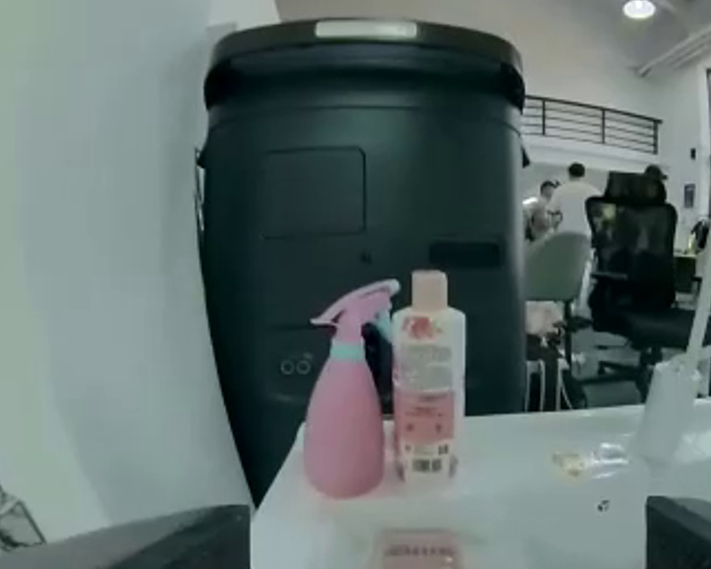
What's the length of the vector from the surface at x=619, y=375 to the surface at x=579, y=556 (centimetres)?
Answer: 143.1
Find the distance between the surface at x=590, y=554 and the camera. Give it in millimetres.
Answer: 236
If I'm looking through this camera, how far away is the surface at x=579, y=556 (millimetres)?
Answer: 238
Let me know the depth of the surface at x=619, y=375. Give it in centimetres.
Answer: 123.4
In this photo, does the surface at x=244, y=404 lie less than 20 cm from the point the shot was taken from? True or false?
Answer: False
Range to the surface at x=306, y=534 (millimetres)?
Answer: 260
